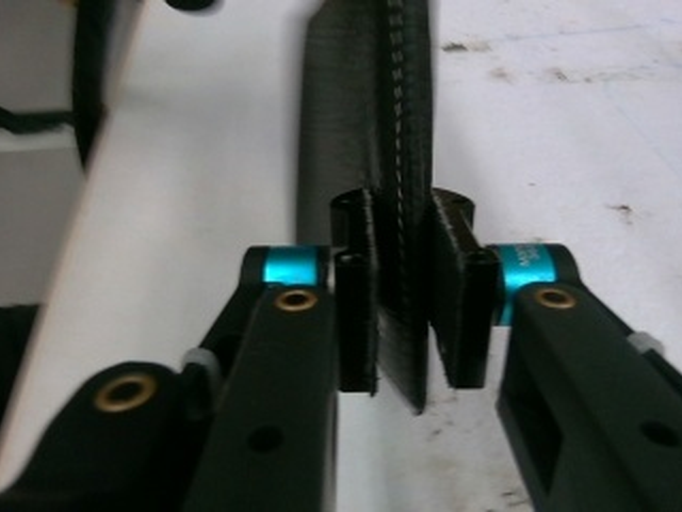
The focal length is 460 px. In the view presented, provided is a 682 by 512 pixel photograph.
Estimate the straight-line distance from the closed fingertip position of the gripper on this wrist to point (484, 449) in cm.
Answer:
7.7

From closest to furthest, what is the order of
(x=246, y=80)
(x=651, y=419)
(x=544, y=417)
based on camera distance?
1. (x=651, y=419)
2. (x=544, y=417)
3. (x=246, y=80)

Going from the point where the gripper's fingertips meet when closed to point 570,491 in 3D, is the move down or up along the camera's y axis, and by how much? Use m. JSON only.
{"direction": "down", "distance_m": 0.024}

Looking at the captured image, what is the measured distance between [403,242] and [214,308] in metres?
0.114

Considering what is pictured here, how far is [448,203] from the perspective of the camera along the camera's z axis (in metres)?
0.104

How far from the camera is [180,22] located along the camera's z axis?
0.364 meters

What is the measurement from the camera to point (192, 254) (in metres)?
0.212

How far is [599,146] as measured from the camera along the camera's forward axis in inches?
9.62

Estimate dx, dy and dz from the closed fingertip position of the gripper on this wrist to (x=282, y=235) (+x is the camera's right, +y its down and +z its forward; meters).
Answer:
(-0.041, -0.016, 0.105)

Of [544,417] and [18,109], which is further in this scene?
[18,109]

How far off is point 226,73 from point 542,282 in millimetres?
285

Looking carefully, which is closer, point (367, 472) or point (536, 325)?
point (536, 325)

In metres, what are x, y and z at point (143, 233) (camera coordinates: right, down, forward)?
(-0.093, -0.011, 0.222)

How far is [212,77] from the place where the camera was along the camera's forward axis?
1.010 feet

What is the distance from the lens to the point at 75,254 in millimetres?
216

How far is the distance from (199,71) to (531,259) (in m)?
0.289

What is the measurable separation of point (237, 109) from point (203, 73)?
5.3cm

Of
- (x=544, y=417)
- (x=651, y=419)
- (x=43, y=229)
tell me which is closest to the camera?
(x=651, y=419)

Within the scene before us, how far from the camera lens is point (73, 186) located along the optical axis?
1255 millimetres

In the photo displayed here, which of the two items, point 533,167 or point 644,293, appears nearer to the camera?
point 644,293

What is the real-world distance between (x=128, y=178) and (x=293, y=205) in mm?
94

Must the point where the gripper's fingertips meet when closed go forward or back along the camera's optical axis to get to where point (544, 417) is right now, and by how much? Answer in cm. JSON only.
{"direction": "back", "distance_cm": 3.8}

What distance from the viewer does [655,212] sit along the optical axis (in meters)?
0.212

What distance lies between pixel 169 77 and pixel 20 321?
0.182 meters

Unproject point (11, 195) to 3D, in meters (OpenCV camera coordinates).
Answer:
(-0.866, -0.160, 1.252)

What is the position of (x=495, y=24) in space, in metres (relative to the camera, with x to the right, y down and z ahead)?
(0.115, -0.171, 0.337)

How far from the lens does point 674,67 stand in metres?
0.290
